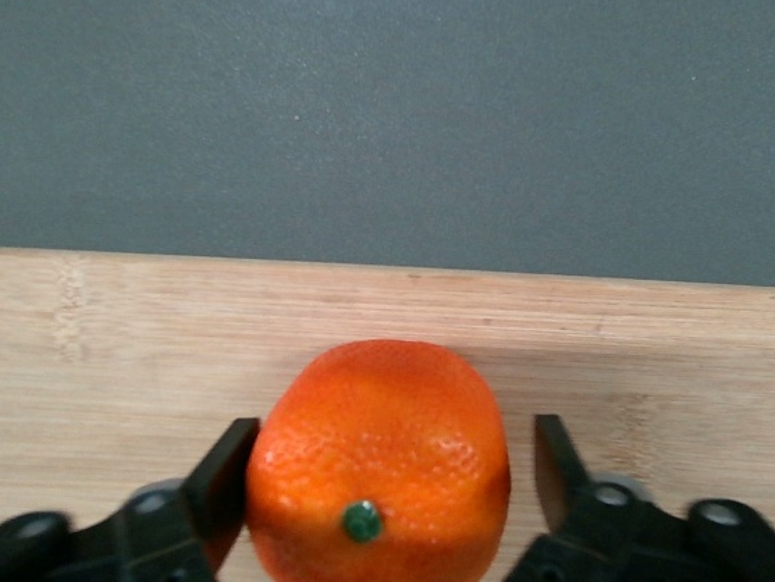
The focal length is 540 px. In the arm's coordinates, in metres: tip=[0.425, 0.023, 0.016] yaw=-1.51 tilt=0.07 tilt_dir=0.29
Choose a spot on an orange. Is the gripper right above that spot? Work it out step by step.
Orange: at (379, 471)
Spot straight below the gripper: (400, 457)
Error right in the picture ≈ 0.000 m
Error up in the picture ≈ 0.017 m (as if seen from straight overhead; perspective puts the point's pixel below the landing spot)
Picture right, in the arm's axes = (cos(yaw), sin(yaw)) = (cos(-1.51), sin(-1.51)) = (0.061, -0.998)
Picture up, in the arm's axes = (-sin(yaw), cos(yaw)) = (0.998, 0.061)
Move = error right · picture right + error up · picture up = 0.000 · (0.061, -0.998) + 0.017 · (0.998, 0.061) = (0.017, 0.001) m
Target = tip + move = (0.425, 0.023) + (0.017, 0.001) = (0.442, 0.024) m
Distance to move = √(0.017² + 0.001²) = 0.017 m
Lined up (within 0.02 m)? 0.017 < 0.02, so yes
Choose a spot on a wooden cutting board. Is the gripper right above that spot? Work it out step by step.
Wooden cutting board: at (125, 359)
Spot straight below the gripper: (400, 457)
Error right in the picture ≈ -0.091 m
Error up in the picture ≈ 0.029 m
Picture right, in the arm's axes = (cos(yaw), sin(yaw)) = (cos(-1.51), sin(-1.51)) = (0.061, -0.998)
Picture up, in the arm's axes = (-sin(yaw), cos(yaw)) = (0.998, 0.061)
Move = error right · picture right + error up · picture up = -0.091 · (0.061, -0.998) + 0.029 · (0.998, 0.061) = (0.023, 0.093) m
Target = tip + move = (0.425, 0.023) + (0.023, 0.093) = (0.448, 0.116) m
Distance to move = √(0.023² + 0.093²) = 0.096 m
Lined up (within 0.02 m)? 0.096 ≥ 0.02, so no
